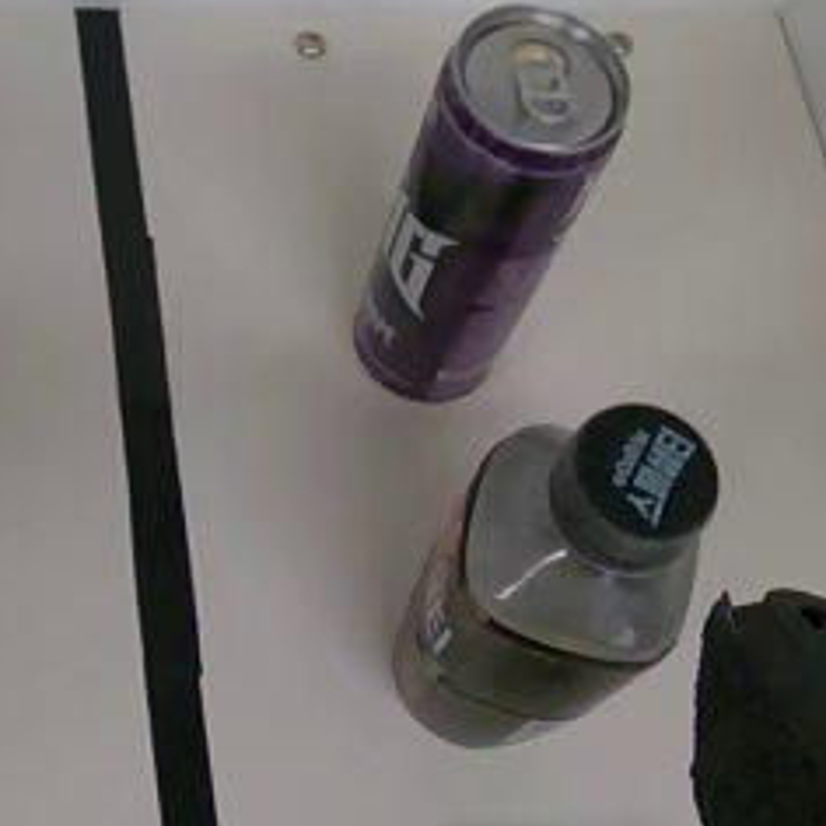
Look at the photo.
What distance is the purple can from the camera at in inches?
17.1
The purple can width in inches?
2.1
